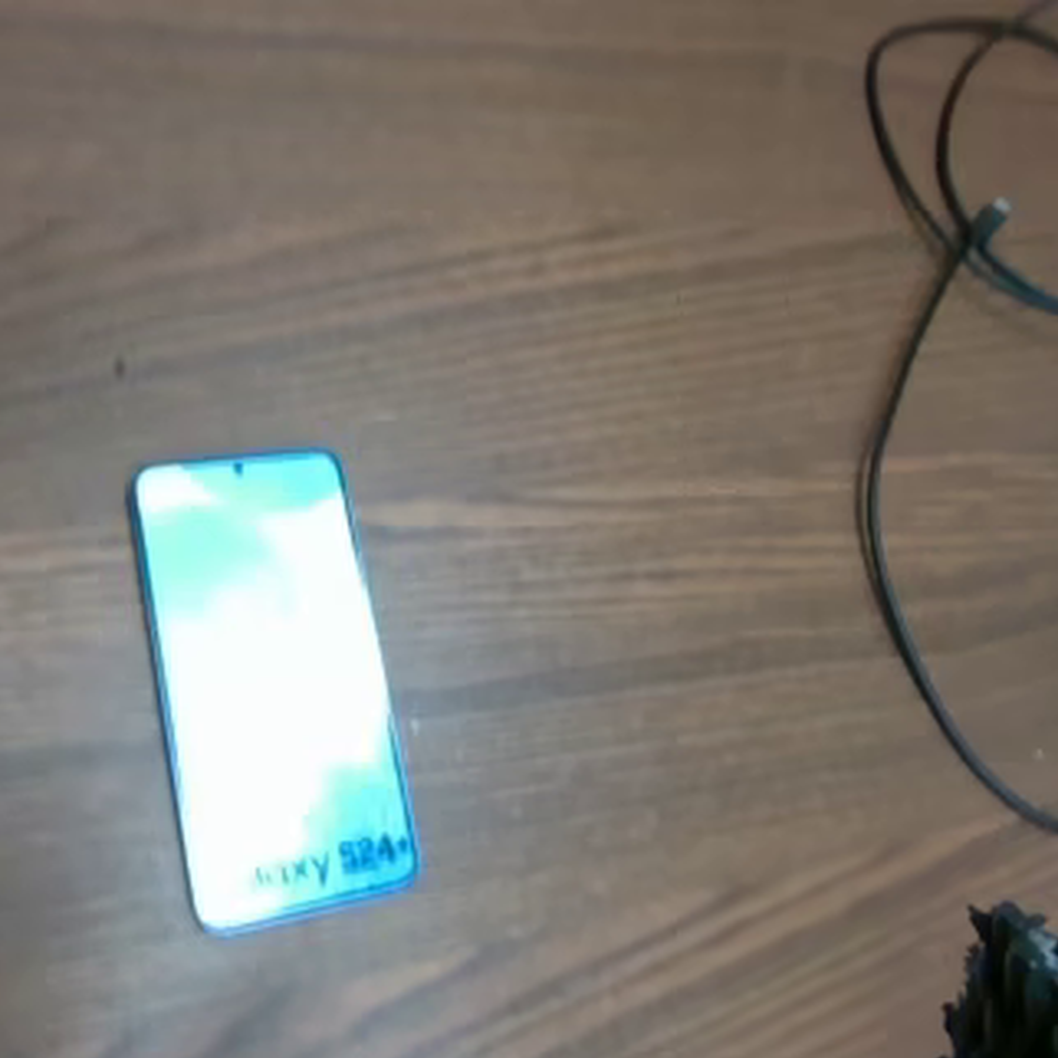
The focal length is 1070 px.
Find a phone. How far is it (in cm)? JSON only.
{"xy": [303, 842], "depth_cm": 35.5}
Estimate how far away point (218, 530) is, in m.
0.37
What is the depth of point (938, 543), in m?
0.48
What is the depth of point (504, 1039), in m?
0.37
